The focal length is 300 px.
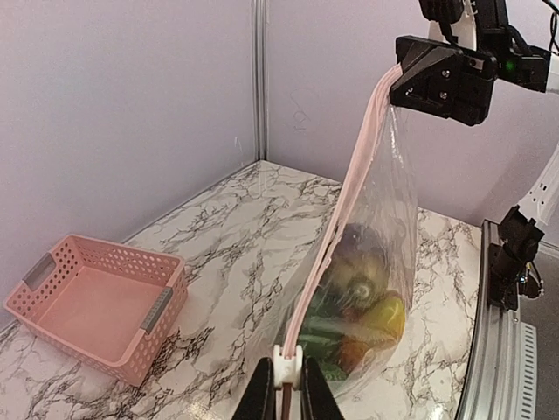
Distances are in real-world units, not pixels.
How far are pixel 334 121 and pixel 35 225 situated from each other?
30.59 inches

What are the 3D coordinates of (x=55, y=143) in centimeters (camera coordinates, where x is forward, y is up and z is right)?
(42.4, 13.4, -42.9)

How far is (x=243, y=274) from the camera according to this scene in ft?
1.746

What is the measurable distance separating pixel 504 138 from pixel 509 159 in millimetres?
55

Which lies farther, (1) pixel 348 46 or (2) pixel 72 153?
(1) pixel 348 46

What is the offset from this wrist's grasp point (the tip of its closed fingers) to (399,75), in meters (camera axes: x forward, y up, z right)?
(0.110, 0.163, 0.090)

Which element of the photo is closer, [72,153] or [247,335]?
[247,335]

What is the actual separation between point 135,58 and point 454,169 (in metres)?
0.799

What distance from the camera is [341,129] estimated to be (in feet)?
2.621

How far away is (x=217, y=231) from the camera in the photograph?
25.18 inches

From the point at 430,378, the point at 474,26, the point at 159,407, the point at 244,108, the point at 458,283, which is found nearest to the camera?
the point at 474,26

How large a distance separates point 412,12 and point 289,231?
0.600m

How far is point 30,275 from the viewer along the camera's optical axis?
38.6 centimetres

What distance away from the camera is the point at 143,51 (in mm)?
518

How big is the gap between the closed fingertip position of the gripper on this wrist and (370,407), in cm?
32.1

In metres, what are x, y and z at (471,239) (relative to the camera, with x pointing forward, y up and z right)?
(0.612, -0.057, 0.449)

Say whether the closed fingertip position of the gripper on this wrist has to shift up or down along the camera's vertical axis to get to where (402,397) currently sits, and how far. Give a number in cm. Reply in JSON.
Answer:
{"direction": "down", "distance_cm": 19.3}

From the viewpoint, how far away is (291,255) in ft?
1.883

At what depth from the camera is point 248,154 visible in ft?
3.075

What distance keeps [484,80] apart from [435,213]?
1.848 ft

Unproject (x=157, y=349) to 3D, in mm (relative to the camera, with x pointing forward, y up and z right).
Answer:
(380, -199, -189)

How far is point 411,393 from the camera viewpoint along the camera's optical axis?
330 millimetres

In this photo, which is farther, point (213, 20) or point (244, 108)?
point (244, 108)

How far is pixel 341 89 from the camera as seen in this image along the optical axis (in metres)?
0.740

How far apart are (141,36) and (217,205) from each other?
445mm

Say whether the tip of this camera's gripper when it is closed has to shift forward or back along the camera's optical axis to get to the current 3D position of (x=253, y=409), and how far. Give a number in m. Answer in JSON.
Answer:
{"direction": "back", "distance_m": 0.031}

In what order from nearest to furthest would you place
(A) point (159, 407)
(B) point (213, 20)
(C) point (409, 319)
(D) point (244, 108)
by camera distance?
(A) point (159, 407) → (C) point (409, 319) → (B) point (213, 20) → (D) point (244, 108)
